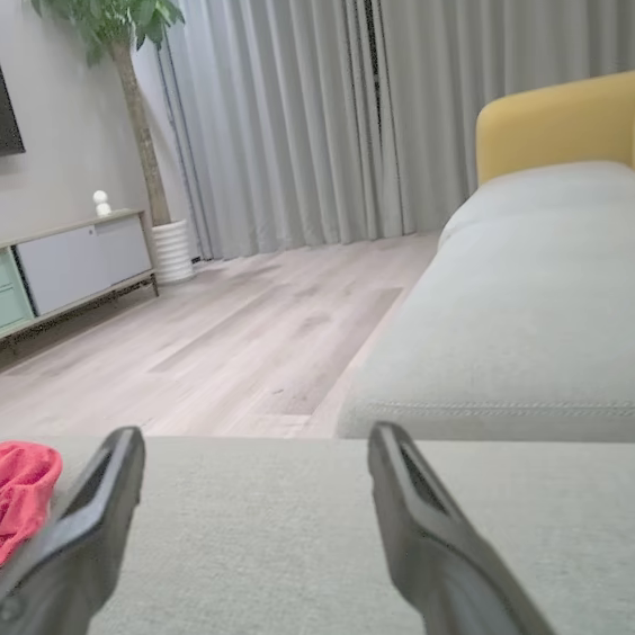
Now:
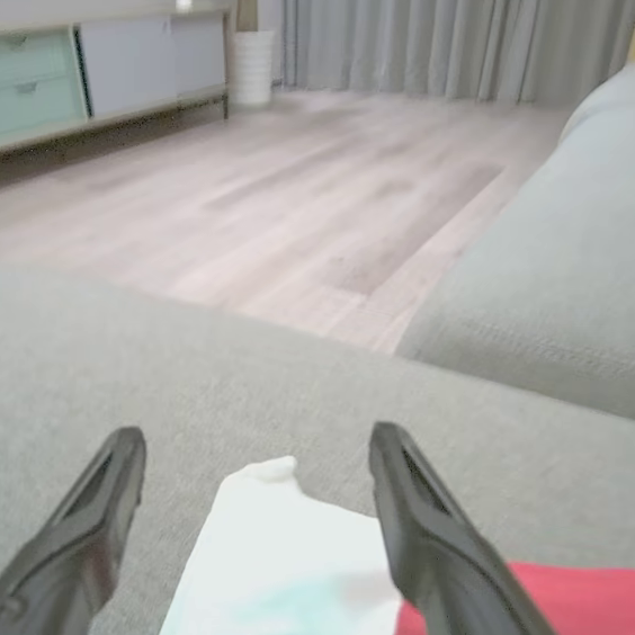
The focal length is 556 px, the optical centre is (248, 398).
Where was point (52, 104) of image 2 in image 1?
[0, 312]
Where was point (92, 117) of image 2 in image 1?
[38, 316]
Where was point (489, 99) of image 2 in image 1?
[378, 238]
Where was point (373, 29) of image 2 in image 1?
[268, 202]
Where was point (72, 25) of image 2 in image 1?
[10, 245]
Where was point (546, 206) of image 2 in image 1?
[422, 308]
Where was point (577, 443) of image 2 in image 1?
[456, 459]
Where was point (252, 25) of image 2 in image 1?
[165, 218]
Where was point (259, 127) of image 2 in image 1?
[187, 297]
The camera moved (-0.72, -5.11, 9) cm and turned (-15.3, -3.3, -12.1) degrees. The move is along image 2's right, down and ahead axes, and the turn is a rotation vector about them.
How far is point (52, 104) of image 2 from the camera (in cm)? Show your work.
Same point in image 1: (0, 312)
Lens distortion: small
Corrected for the turn = (0, 312) rotated by (15.3, 3.3, 12.1) degrees = (57, 102)
Shift in x = 57 - 52 = 5 px, too small to triangulate
Depth ~ 201.9 cm
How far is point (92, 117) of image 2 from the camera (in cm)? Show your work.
Same point in image 1: (38, 316)
Lens distortion: small
Corrected for the turn = (38, 316) rotated by (15.3, 3.3, 12.1) degrees = (96, 115)
Shift in x = 96 - 92 = 4 px, too small to triangulate
Depth ~ 215.5 cm
